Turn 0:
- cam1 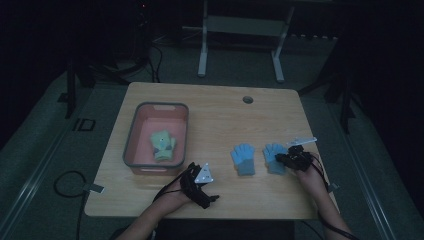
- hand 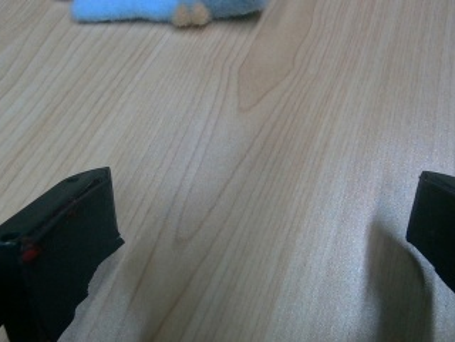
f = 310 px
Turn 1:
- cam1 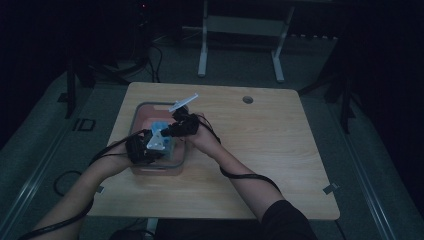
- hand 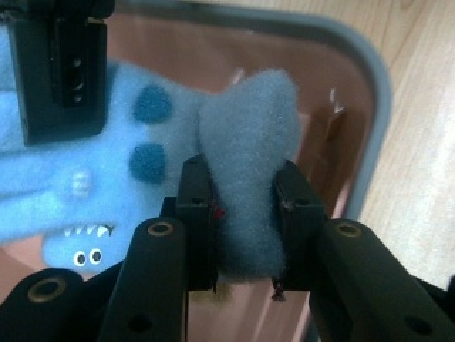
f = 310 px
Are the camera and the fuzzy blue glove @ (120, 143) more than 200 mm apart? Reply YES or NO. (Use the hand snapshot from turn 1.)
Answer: NO
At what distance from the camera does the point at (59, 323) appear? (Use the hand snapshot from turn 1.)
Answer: 40 mm
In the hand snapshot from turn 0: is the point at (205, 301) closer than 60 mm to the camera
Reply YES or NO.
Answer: NO
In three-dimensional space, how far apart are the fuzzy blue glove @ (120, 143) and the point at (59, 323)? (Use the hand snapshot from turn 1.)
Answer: 77 mm
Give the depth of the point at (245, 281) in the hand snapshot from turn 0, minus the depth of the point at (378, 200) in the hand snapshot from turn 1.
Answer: -87 mm
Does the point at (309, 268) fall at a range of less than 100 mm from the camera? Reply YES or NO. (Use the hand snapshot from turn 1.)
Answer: YES
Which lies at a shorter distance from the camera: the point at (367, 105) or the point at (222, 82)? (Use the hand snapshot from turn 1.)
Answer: the point at (367, 105)
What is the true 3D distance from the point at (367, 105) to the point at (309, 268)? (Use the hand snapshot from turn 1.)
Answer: 71 mm
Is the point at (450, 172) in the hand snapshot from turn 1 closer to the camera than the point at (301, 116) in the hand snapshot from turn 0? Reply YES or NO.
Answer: NO
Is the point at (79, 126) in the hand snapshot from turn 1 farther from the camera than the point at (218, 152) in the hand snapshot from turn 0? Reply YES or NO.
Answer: NO
